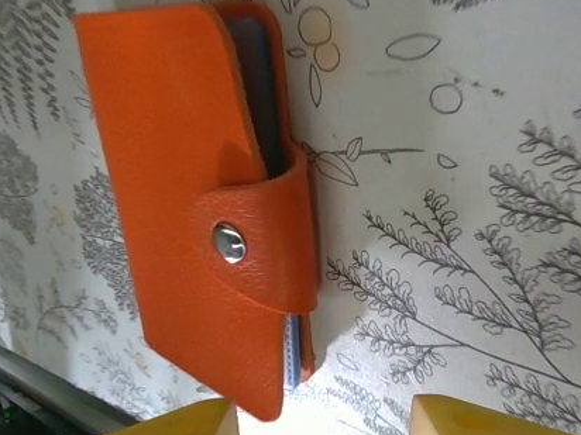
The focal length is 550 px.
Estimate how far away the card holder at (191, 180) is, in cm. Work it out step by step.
Actual size ≈ 10.0 cm
Opposite edges: (173, 7), (257, 416)
Apparent size = √((257 − 173)² + (416 − 7)²) = 418 px
Distance = focal length × actual size / apparent size = 550 × 10.0 / 418 = 13.2 cm
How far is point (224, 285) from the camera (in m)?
0.13
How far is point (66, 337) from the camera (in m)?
0.28
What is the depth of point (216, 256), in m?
0.13
